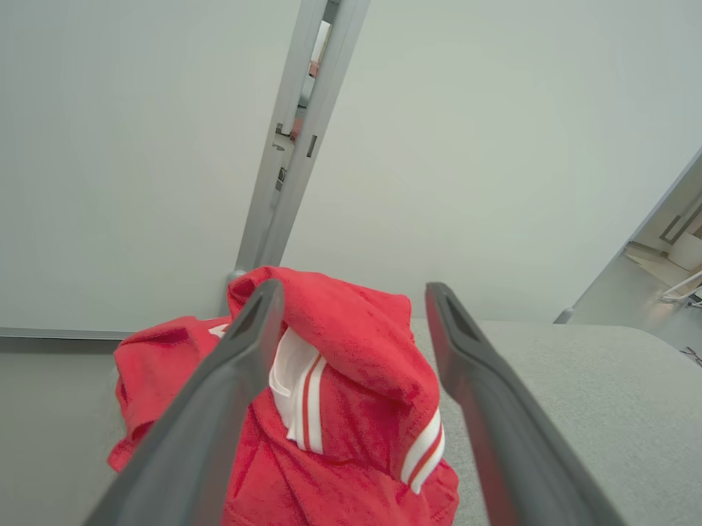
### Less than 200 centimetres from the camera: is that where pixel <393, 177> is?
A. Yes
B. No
A

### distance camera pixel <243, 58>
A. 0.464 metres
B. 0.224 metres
A

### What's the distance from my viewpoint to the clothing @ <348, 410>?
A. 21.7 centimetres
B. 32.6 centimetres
A

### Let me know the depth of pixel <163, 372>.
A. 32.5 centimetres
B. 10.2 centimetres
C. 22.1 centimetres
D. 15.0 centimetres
C

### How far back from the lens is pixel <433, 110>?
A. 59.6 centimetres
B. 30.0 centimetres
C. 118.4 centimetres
A

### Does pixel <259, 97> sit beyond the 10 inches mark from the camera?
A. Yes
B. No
A

